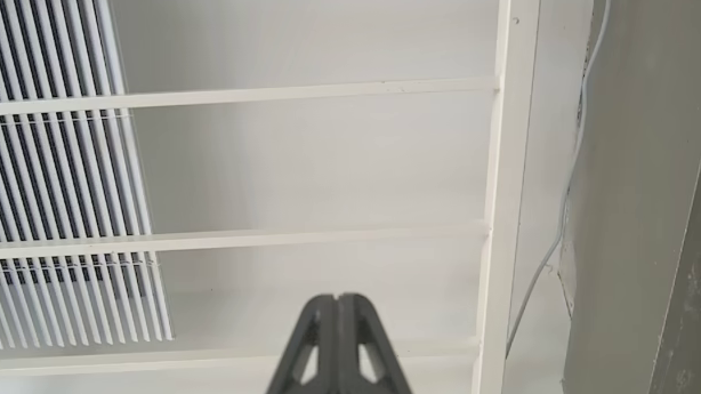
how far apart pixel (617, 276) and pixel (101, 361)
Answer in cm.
Somewhere around 82.7 cm.
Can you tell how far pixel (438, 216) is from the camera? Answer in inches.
Roughly 41.5 in from the viewpoint.
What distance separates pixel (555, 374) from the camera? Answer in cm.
101.5 cm.
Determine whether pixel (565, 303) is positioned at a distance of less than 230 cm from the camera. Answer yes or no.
Yes
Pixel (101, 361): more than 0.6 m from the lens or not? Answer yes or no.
Yes
